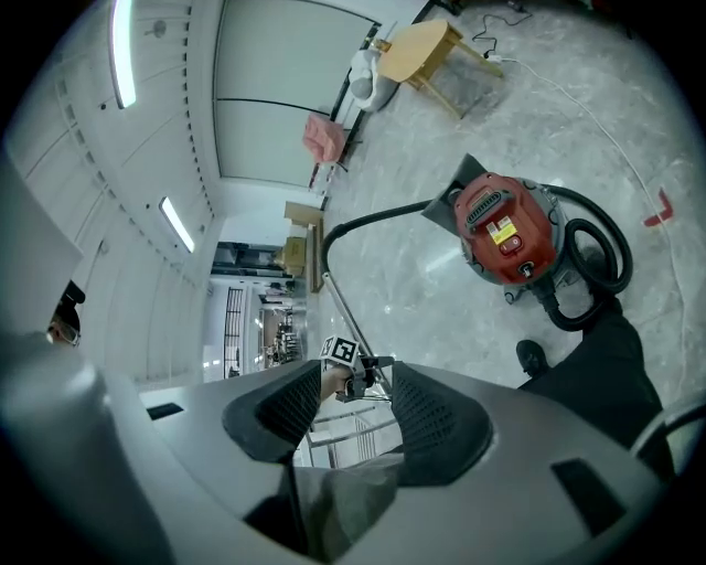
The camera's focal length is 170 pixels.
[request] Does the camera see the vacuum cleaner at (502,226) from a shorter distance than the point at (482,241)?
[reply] Yes.
